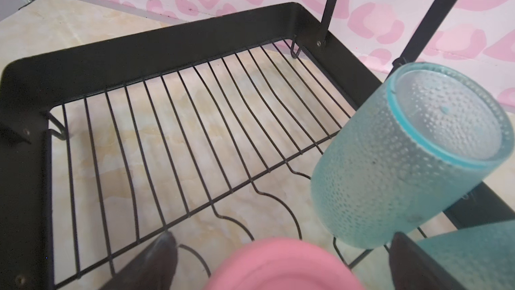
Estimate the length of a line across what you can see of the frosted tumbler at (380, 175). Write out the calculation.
True size: about 12.8 cm
Edge pixels: (325, 225), (481, 87)
Apparent size = sqrt((481 - 325)^2 + (225 - 87)^2) = 208 px
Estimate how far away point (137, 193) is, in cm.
18.3
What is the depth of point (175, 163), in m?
0.200
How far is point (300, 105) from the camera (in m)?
0.257
